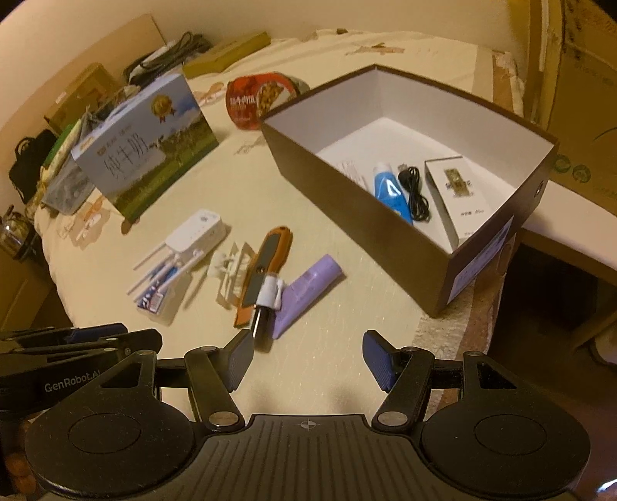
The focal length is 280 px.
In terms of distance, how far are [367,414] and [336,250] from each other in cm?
20.4

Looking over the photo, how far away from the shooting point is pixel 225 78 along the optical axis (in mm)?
920

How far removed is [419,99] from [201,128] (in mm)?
450

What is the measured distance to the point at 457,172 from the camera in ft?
1.100

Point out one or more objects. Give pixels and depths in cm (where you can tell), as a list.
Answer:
- blue tube [391,193]: 36.7 cm
- coiled black cable [417,191]
- small white carton [459,197]: 31.3 cm

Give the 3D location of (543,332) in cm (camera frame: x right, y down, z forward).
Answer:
(71.9, 19.8, 64.3)

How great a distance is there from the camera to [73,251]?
23.23 inches

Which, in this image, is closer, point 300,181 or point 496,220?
point 496,220

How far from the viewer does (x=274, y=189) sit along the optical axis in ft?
1.531

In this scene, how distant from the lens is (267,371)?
1.012 feet

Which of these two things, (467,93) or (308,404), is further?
(467,93)

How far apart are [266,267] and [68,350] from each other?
267 mm

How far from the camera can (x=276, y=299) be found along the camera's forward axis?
333mm

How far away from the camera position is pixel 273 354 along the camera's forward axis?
0.318 m

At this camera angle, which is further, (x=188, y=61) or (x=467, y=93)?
(x=188, y=61)

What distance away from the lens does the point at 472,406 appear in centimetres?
5.6

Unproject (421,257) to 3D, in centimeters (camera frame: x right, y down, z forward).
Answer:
(9.6, -0.8, 22.8)

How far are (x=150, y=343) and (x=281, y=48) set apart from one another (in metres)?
1.205
